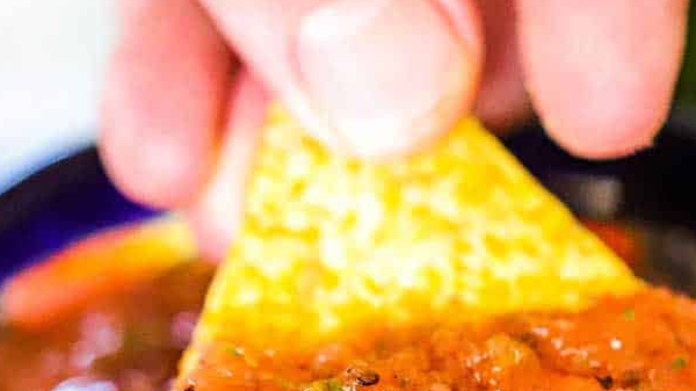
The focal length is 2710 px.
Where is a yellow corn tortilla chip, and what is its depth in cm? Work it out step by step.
Location: (391, 281)
Endpoints: (198, 323), (601, 244)
Size in the image = sqrt((601 - 198)^2 + (323 - 244)^2) = 411 px
Actual size ≈ 3.9 cm
Depth = focal length * actual size / size in the image = 2710 * 3.9 / 411 = 25.7 cm
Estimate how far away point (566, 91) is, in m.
0.266
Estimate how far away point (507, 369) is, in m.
0.238
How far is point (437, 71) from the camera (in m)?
0.253
